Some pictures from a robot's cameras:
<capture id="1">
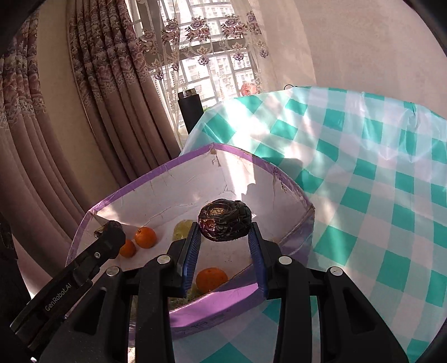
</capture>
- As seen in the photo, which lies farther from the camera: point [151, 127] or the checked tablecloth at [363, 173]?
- point [151, 127]
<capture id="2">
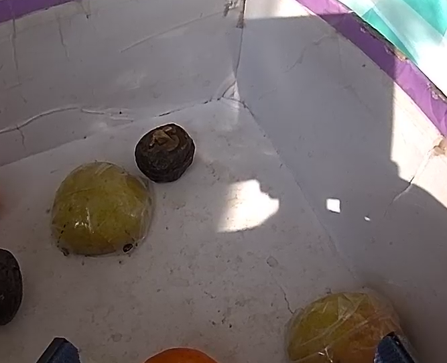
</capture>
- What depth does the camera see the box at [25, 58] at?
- approximately 22.1 centimetres
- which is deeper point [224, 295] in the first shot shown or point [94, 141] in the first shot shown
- point [94, 141] in the first shot shown
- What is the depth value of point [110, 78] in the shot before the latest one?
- approximately 51.5 centimetres
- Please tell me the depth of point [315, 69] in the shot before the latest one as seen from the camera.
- approximately 61.1 centimetres
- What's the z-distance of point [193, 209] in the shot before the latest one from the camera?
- approximately 36.6 centimetres
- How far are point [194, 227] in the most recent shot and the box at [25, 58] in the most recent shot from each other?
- approximately 14.6 centimetres
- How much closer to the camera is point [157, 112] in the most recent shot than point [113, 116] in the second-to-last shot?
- 32.2 centimetres
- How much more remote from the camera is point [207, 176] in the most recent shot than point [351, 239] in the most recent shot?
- approximately 3.8 centimetres
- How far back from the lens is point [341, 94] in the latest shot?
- approximately 20.9 centimetres
